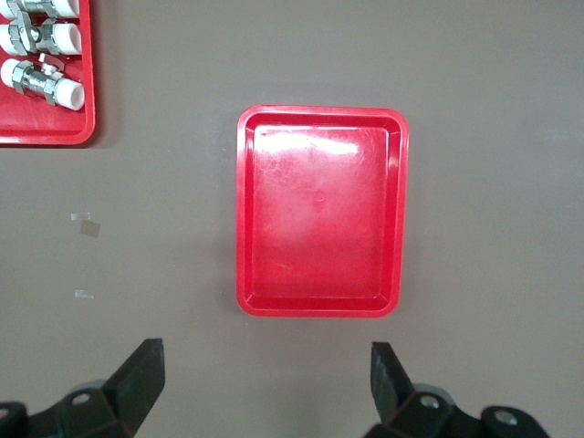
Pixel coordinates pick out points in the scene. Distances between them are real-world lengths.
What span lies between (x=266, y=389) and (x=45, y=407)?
0.387 meters

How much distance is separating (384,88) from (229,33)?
258 mm

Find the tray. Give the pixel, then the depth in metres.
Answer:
(319, 211), 0.581 metres

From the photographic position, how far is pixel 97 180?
567 mm

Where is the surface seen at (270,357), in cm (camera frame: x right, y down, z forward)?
(-4.1, 23.7, 60.9)

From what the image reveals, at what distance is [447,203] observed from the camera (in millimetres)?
585

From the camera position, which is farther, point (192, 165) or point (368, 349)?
point (368, 349)

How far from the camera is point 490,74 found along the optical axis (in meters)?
0.561

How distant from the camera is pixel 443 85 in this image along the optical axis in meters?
0.562

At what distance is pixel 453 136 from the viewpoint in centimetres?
57.2

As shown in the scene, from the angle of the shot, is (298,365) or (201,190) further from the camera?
(298,365)

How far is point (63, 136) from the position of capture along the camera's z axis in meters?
0.535

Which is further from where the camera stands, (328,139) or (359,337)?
(359,337)

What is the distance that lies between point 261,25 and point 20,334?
0.648 meters

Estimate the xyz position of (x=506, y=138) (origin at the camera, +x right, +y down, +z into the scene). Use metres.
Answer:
(0.349, -0.135, 0.574)

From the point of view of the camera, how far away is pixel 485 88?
56.4 cm

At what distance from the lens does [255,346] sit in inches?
23.87

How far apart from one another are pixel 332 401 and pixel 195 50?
631 mm
